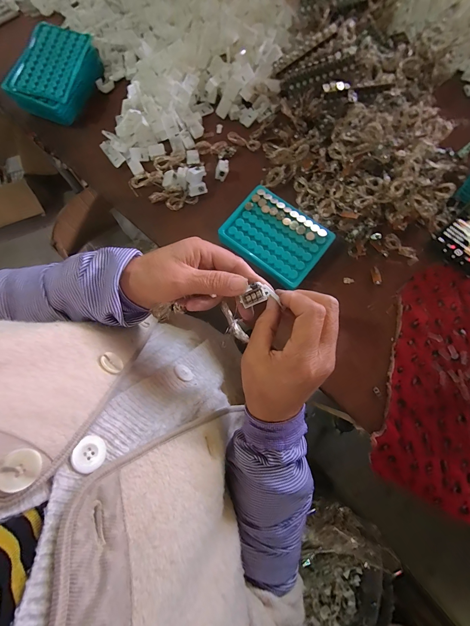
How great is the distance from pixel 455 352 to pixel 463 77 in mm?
474

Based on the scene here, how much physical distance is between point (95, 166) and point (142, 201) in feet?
0.388

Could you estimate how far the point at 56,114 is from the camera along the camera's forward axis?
43.6 centimetres

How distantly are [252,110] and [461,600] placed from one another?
0.754m

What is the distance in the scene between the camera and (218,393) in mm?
325

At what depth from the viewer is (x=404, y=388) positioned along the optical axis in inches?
13.51

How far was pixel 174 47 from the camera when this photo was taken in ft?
1.393

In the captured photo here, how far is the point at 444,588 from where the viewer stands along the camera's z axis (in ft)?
1.177

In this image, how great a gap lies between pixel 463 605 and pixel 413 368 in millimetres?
295

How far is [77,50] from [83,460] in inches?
23.50

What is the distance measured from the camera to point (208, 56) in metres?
0.437

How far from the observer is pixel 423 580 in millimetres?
389

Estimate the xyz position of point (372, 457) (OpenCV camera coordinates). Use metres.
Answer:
(0.176, 0.185, 0.343)

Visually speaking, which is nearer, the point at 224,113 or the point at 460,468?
the point at 460,468

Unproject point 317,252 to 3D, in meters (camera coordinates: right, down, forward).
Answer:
(0.111, -0.082, 0.363)

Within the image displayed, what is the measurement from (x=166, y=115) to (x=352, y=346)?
0.442m

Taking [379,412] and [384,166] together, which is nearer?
[379,412]

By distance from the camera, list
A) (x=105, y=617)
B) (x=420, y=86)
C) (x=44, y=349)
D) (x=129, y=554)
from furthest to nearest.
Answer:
(x=420, y=86) → (x=44, y=349) → (x=129, y=554) → (x=105, y=617)

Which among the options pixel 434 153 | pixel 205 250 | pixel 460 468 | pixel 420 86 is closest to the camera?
pixel 205 250

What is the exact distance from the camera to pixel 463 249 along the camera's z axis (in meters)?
0.369

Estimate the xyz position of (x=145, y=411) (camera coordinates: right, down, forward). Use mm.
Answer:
(-83, 91, 250)

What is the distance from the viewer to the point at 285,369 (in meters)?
0.215

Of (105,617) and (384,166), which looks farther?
(384,166)
